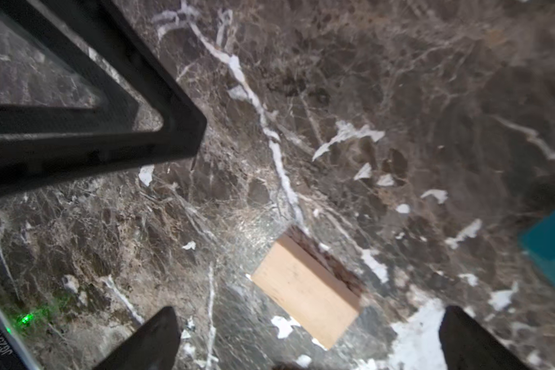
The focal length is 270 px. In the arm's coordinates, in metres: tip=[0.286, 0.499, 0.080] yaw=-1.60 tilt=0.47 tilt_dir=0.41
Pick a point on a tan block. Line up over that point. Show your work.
Tan block: pixel (313, 295)
Spot straight below the gripper: (335, 252)
Offset right in the image ~ -0.010 m
Offset up in the image ~ -0.019 m
Image right, in the arm's axes = (cos(yaw), sin(yaw)) = (cos(-1.60), sin(-1.60)) = (-0.029, -1.000)
Image up, in the arm's axes = (-sin(yaw), cos(yaw)) = (1.000, -0.029)
Move = offset right * image right + offset up * image up = -0.010 * (-0.029, -1.000) + (-0.019) * (1.000, -0.029) = (-0.019, 0.011) m
New position = tip + move = (0.286, 0.499) + (-0.019, 0.011) = (0.267, 0.510) m
Length of the move = sqrt((-0.019)**2 + 0.011**2) = 0.022 m
Lined up before the move (within 0.02 m)? 0.022 >= 0.02, so no
